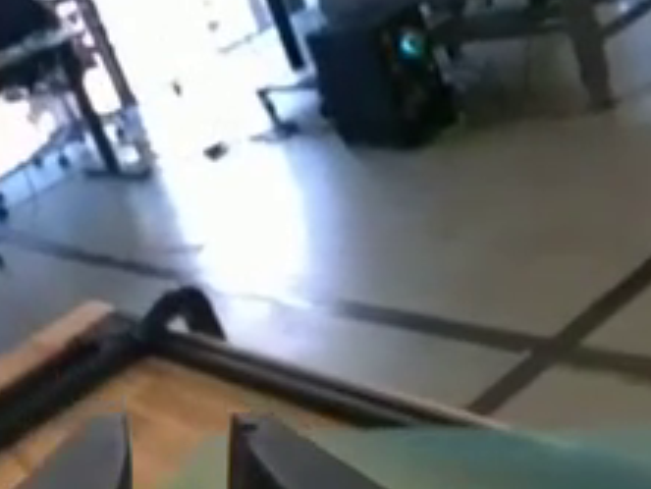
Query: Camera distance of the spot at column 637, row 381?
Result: 82.1 inches
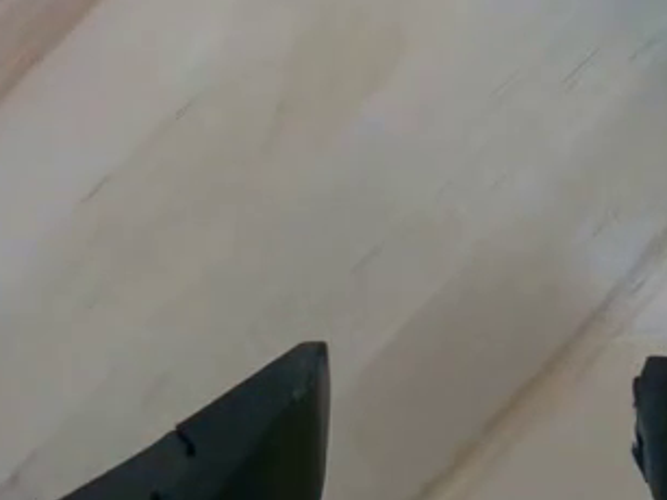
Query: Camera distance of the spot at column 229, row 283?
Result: 7.0 inches
